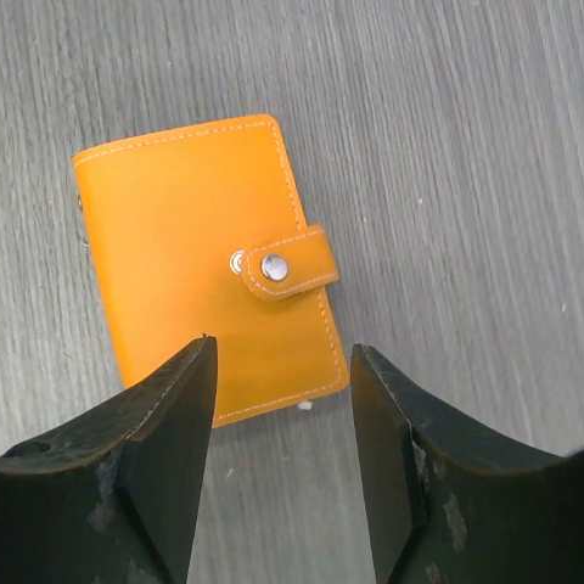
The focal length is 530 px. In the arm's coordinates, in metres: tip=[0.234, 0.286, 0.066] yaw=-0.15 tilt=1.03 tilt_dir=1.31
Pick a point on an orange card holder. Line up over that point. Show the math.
Orange card holder: pixel (212, 258)
Where the gripper would land: (263, 355)
Gap right in the picture ~ -0.018 m
Gap up in the picture ~ 0.034 m
Picture right, in the arm's axes = (cos(yaw), sin(yaw)) = (cos(-0.15), sin(-0.15)) = (0.989, -0.149)
Picture up, in the arm's axes = (-sin(yaw), cos(yaw)) = (0.149, 0.989)
Move = gap right * picture right + gap up * picture up = -0.018 * (0.989, -0.149) + 0.034 * (0.149, 0.989) = (-0.013, 0.036) m
New position = tip + move = (0.234, 0.286) + (-0.013, 0.036) = (0.221, 0.322) m
Length of the move = sqrt((-0.013)**2 + 0.036**2) = 0.038 m
Already lined up (within 0.02 m)? 0.038 >= 0.02, so no
